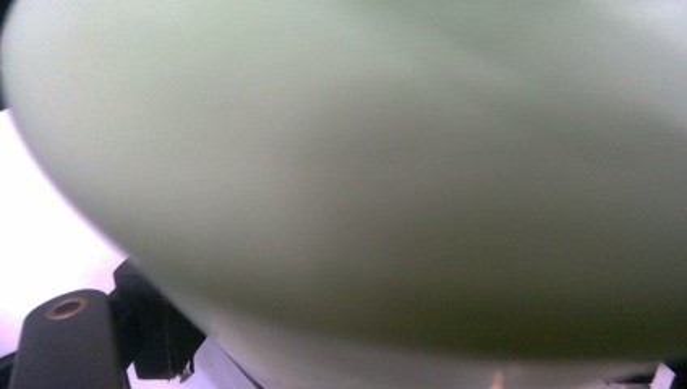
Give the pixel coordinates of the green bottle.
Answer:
[389,162]

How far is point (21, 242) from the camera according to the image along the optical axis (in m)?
0.246

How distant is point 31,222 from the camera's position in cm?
25.5

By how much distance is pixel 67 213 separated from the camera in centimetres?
26.1
